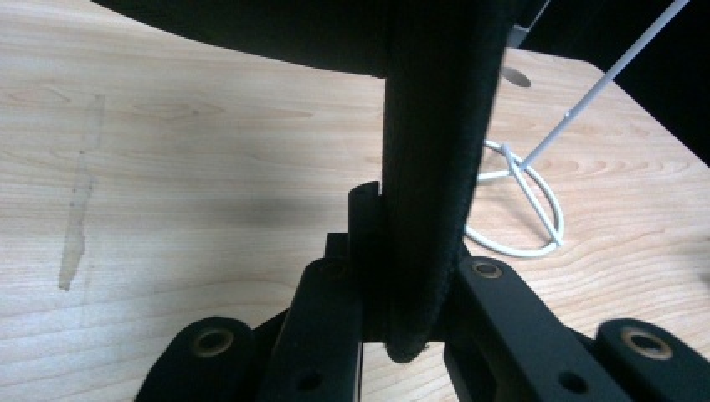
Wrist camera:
**Camera-to-rack @ 558,208 range?**
~328 mm

**From the camera, how far is the spot at 205,205?**
~226 mm

**Need depth of the spot at 44,293 from the camera.**
~170 mm

**Which is nearer to us in this shot, the spot at 173,72 or the spot at 24,297?**
the spot at 24,297

**Can you tell how far the spot at 374,258 is from the camera?**
~81 mm

**farther from camera: the spot at 344,198 than the spot at 134,364? (Y/N)**
Y

